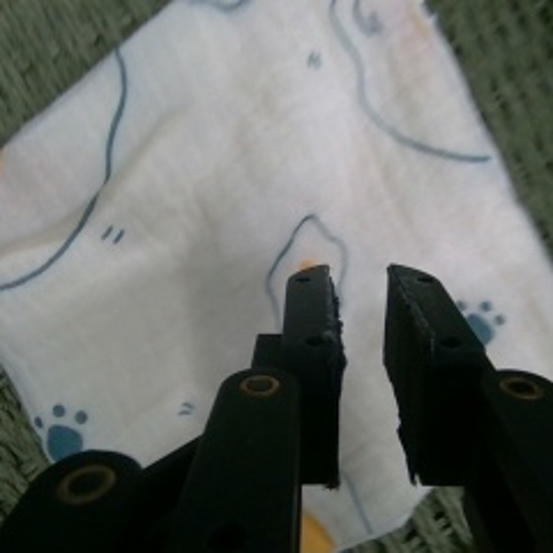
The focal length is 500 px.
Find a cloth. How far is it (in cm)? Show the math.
Position in the image: (266, 146)
Edge pixels: (30, 414), (492, 142)
Size in the image = √((492 − 30)² + (414 − 142)²) = 536 px
True size ≈ 15.0 cm
Distance = focal length × true size / size in the image = 500 × 15.0 / 536 = 14.0 cm
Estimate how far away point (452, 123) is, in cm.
14.0
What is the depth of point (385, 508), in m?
0.150
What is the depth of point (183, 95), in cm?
12.9
